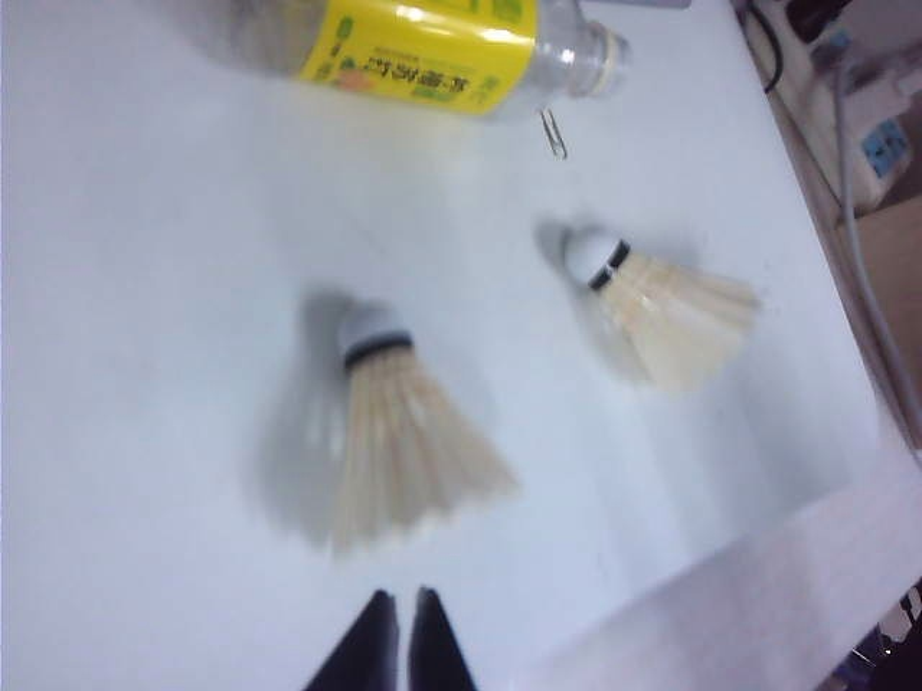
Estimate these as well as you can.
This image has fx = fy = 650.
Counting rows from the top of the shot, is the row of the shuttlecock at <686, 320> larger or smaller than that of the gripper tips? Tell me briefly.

The row number is smaller for the shuttlecock at <686, 320>.

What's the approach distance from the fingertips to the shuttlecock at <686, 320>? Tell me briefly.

About 196 millimetres.

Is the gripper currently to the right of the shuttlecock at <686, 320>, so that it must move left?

no

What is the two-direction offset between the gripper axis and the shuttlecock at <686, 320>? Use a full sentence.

It's 102 millimetres to the right and 51 millimetres down in the gripper's frame.

